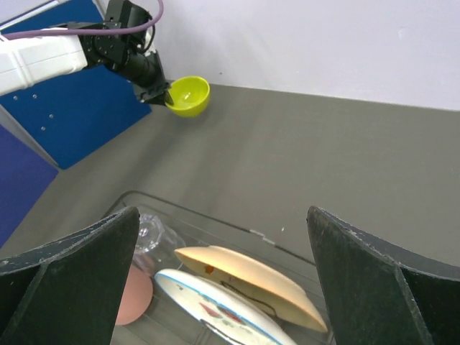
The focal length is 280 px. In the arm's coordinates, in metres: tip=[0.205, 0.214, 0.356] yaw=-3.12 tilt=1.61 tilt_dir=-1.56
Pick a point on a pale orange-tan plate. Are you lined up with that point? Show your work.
Pale orange-tan plate: pixel (243, 274)
Going straight down, the gripper lands at: (255, 305)
Error right in the image ≈ -0.008 m
Error up in the image ≈ 0.025 m
Image right, in the arm's axes = (cos(yaw), sin(yaw)) = (cos(-3.12), sin(-3.12)) = (-1.000, -0.022)
Image up, in the arm's axes = (-sin(yaw), cos(yaw)) = (0.022, -1.000)
Move = error right × image right + error up × image up = -0.008 × (-1.000, -0.022) + 0.025 × (0.022, -1.000) = (0.009, -0.025) m
Goal = tip + move = (0.205, 0.214) + (0.009, -0.025) = (0.214, 0.189) m
Length of the move = √(0.009² + (-0.025)²) = 0.027 m
Lined up (within 0.02 m)? 0.027 ≥ 0.02, so no
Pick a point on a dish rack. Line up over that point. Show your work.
Dish rack: pixel (165, 323)
Going straight down, the gripper lands at: (255, 305)
Error right in the image ≈ -0.162 m
Error up in the image ≈ 0.041 m (as if seen from straight overhead; perspective puts the point's pixel below the landing spot)
Image right, in the arm's axes = (cos(yaw), sin(yaw)) = (cos(-3.12), sin(-3.12)) = (-1.000, -0.022)
Image up, in the arm's axes = (-sin(yaw), cos(yaw)) = (0.022, -1.000)
Move = error right × image right + error up × image up = -0.162 × (-1.000, -0.022) + 0.041 × (0.022, -1.000) = (0.163, -0.037) m
Goal = tip + move = (0.205, 0.214) + (0.163, -0.037) = (0.368, 0.177) m
Length of the move = √(0.163² + (-0.037)²) = 0.167 m
Lined up already (within 0.02 m)? 0.167 ≥ 0.02, so no
